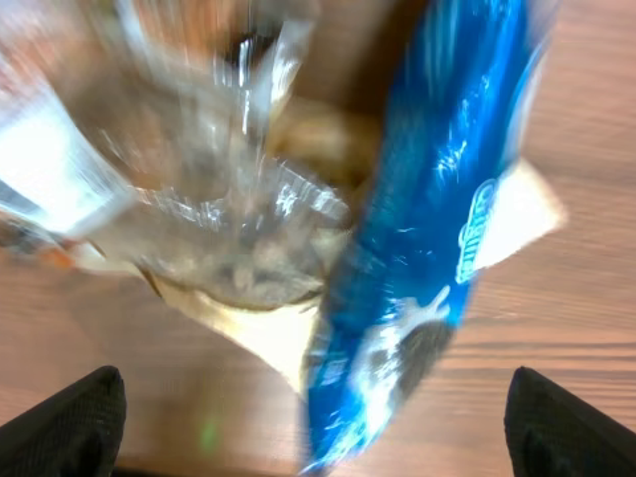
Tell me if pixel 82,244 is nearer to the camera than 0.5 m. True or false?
true

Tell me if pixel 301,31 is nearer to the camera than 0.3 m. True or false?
true

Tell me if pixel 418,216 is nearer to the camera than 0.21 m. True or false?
true

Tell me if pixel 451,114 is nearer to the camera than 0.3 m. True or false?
true

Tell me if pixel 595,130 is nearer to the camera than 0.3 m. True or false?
true

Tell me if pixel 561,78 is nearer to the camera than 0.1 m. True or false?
false

